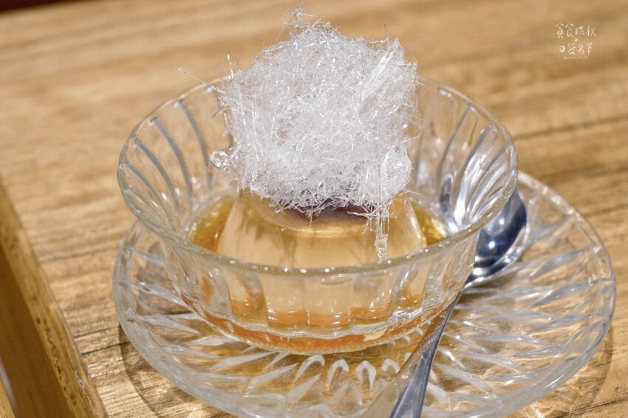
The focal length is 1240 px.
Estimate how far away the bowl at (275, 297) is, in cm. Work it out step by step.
Endpoints: (116, 179), (516, 179)
Physical span ~ 12.5 cm
Apparent span = 516 - 116 = 400 px
Distance = focal length * physical span / apparent span = 1240 * 12.5 / 400 = 38.8 cm
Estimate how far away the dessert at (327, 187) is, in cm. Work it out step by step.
Endpoints: (298, 10), (296, 319)
Physical span ~ 9.3 cm
Apparent span = sqrt((298 - 296)**2 + (319 - 10)**2) = 309 px
Distance = focal length * physical span / apparent span = 1240 * 9.3 / 309 = 37.3 cm
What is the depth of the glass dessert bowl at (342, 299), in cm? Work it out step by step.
Endpoints: (117, 177), (517, 177)
Physical span ~ 12.5 cm
Apparent span = 517 - 117 = 400 px
Distance = focal length * physical span / apparent span = 1240 * 12.5 / 400 = 38.8 cm
